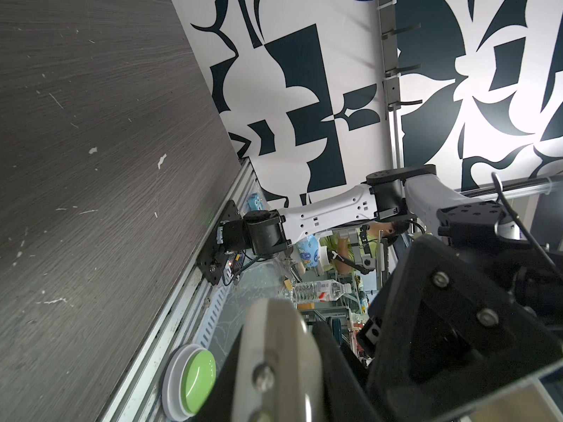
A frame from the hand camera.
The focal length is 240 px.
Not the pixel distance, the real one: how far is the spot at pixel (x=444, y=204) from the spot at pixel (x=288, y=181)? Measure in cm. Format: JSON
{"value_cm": 52.4}
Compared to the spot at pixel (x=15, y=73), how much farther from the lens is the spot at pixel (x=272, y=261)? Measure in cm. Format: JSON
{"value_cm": 57.3}
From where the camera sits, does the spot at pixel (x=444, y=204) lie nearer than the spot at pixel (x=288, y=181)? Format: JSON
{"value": true}
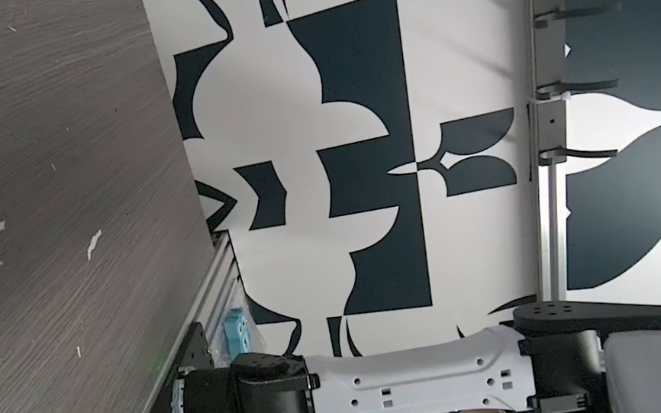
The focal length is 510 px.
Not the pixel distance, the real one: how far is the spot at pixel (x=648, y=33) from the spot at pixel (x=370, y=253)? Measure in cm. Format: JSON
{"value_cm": 39.3}
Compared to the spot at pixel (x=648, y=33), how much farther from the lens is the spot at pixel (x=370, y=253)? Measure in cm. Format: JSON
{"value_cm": 10.7}
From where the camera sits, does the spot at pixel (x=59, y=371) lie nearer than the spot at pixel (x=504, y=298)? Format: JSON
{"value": true}
